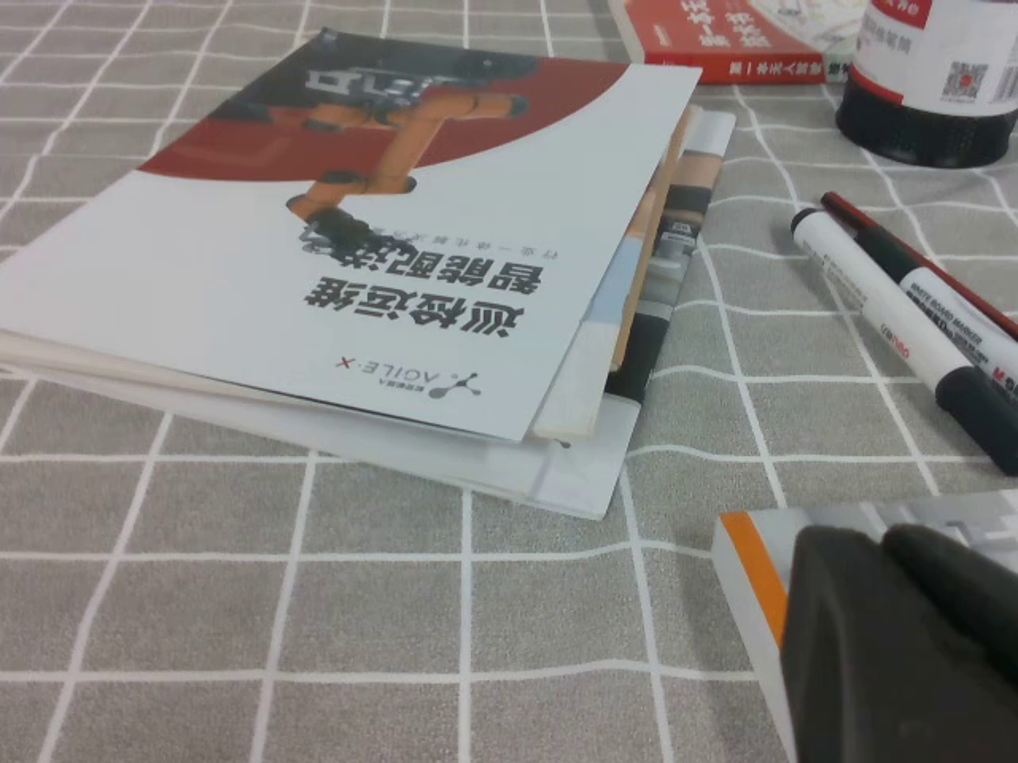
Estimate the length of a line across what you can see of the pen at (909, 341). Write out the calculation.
True span ≈ 1.5 cm
Endpoints: (897, 353), (929, 323)
Span in the image = √((929 − 897)² + (353 − 323)²) = 44 px
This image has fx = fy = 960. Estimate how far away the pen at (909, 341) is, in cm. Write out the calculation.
Distance = focal length × true span / span in the image = 960 × 1.5 / 44 = 32.7 cm
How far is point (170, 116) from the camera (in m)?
0.475
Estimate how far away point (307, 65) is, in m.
0.495
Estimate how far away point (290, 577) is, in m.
0.267
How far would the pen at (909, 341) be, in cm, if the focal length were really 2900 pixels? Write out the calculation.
Distance = focal length × true span / span in the image = 2900 × 1.5 / 44 = 98.9 cm
